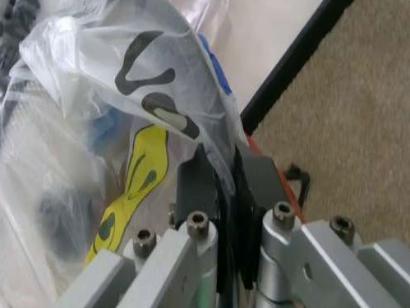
Question: I'd like the distance from the camera to pixel (2, 198). Report lengths in millimeters.
Answer: 189

Question: Which is further into the scene, pixel (217, 197) or pixel (307, 48)?
Answer: pixel (307, 48)

Question: Pixel (142, 58) is how far from the camera? Report lengths in millimeters.
Answer: 116

Question: I'd like the distance from the camera to pixel (327, 163). Report lengths in millimeters.
Answer: 452

Question: what's the real distance pixel (236, 63) to pixel (327, 163)
Report lengths in millimeters.
Answer: 198

Question: What's the range from the camera to pixel (198, 171)? Report lengths in millimeters.
Answer: 107

Question: Need depth of pixel (236, 63) from the camera. Report lengths in millimeters.
Answer: 466

